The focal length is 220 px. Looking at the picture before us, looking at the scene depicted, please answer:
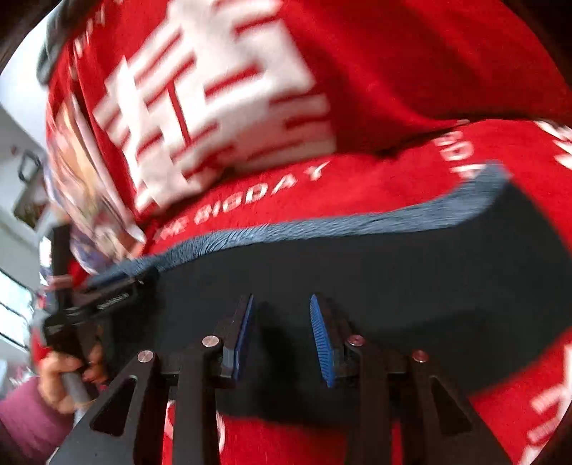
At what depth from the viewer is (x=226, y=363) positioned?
7.0cm

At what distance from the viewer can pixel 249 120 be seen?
0.226m

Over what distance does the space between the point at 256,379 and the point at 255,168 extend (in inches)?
10.77

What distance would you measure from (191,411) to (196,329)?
0.408 ft

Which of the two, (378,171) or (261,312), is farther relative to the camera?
(378,171)

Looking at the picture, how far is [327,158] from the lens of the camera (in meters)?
0.262

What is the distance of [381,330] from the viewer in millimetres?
107

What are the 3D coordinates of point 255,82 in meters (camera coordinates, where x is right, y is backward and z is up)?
(-0.027, -0.192, 0.176)

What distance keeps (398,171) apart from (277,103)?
0.153 m

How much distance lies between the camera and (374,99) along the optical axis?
0.184m

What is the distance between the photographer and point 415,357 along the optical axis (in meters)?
0.064

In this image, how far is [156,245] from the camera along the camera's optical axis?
0.333 m

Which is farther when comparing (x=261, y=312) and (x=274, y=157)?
(x=274, y=157)

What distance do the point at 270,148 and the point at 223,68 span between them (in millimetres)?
124

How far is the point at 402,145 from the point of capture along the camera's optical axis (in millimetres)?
224

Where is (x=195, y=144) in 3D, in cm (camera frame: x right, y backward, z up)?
(-11.4, -26.0, 13.4)

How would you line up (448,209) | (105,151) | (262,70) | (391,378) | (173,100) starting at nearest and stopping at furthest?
(391,378) → (448,209) → (262,70) → (173,100) → (105,151)

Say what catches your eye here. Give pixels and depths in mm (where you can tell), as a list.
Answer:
- pants (393, 258): 131 mm
- purple sleeve (21, 421)
- waistband (321, 222): 168 mm
